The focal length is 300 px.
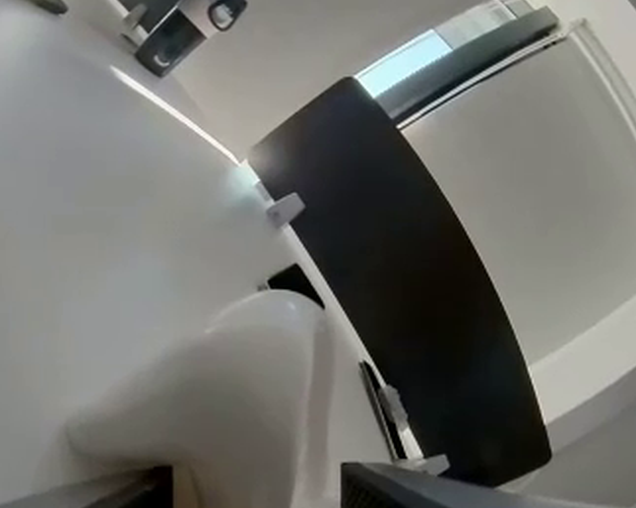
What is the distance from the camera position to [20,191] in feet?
0.34

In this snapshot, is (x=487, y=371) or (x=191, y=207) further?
(x=487, y=371)

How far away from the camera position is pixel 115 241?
0.15 metres

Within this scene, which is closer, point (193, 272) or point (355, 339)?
point (193, 272)

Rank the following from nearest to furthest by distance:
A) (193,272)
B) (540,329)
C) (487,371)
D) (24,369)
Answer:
(24,369) → (193,272) → (487,371) → (540,329)

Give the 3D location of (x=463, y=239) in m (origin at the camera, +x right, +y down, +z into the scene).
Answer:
(0.241, -0.031, 0.493)

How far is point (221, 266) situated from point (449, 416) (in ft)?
1.67

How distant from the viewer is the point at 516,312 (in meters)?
0.73

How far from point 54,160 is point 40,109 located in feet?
0.19

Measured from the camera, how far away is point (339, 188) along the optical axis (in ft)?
1.73

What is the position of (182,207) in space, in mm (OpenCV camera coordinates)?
(-118, -45, 251)

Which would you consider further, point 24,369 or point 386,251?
point 386,251

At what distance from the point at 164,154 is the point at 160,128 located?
67 millimetres

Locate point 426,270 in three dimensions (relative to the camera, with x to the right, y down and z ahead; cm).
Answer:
(18.3, 2.4, 50.5)

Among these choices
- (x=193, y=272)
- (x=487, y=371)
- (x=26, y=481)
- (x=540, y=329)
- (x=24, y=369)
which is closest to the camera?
(x=26, y=481)

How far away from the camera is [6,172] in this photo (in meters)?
0.10

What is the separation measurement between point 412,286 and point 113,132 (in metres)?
0.47

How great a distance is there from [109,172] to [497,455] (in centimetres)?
73.6

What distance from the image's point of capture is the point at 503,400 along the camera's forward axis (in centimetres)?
47.8

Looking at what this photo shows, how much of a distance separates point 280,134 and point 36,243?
1.618ft

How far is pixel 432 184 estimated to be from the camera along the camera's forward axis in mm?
500

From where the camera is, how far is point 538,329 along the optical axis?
0.72 metres

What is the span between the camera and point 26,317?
3.02 inches
